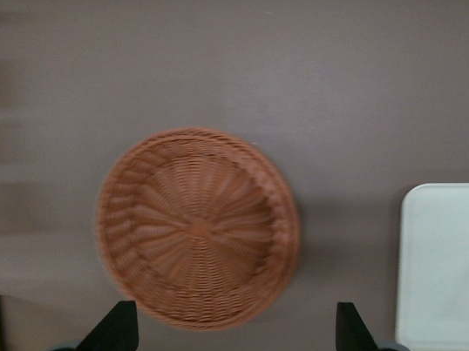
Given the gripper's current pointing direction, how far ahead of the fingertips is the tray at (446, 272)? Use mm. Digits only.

322

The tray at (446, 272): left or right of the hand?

right

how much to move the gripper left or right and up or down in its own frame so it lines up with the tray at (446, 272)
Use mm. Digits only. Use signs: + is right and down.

[285, 113]

